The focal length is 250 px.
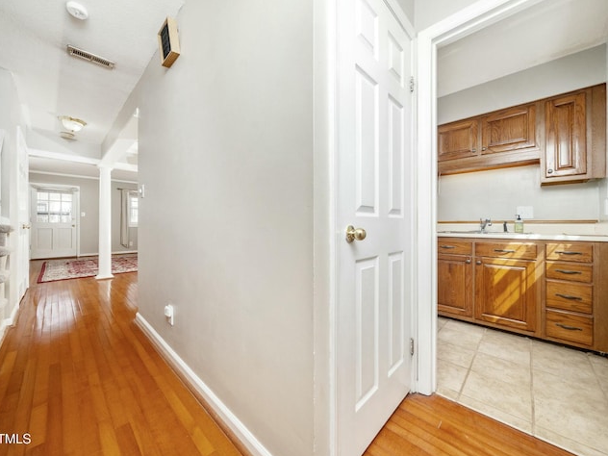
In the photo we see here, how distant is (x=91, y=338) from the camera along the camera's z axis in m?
2.10

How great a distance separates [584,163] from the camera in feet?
6.76

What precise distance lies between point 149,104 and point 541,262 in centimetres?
354

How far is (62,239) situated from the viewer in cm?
667

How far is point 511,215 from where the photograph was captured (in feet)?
8.41

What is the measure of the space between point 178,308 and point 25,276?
351cm

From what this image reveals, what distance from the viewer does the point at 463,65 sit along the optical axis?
2299 millimetres

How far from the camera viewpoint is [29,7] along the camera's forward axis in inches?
65.3

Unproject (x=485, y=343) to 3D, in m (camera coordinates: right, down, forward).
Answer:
(1.45, 0.93, 1.98)

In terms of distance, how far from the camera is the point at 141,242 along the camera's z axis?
92.7 inches

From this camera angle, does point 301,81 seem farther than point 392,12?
No

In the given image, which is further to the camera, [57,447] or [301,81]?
[57,447]

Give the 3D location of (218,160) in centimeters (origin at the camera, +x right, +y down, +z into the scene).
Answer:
(-43, -34, 126)

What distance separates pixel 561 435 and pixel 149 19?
3.40m

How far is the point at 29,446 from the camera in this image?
1.07m

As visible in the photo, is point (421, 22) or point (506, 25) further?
point (506, 25)

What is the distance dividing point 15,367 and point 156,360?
0.89 meters

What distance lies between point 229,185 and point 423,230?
1056mm

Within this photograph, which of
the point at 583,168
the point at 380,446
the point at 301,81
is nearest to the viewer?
the point at 301,81

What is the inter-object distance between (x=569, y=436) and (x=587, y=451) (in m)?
0.07

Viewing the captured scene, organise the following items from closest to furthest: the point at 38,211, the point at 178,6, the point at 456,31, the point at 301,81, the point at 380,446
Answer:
the point at 301,81
the point at 380,446
the point at 456,31
the point at 178,6
the point at 38,211

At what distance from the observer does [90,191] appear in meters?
7.09

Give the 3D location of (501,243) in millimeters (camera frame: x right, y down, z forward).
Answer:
(1724, 141, 2161)
